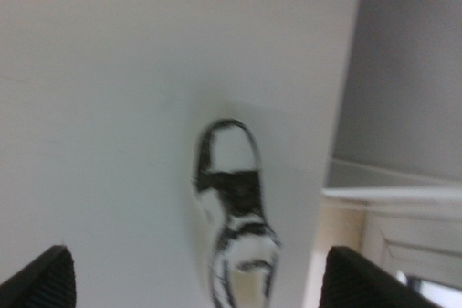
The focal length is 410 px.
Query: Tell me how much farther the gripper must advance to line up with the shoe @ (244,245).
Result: 15.1 centimetres
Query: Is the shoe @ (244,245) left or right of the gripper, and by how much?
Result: 4.1 centimetres to the right
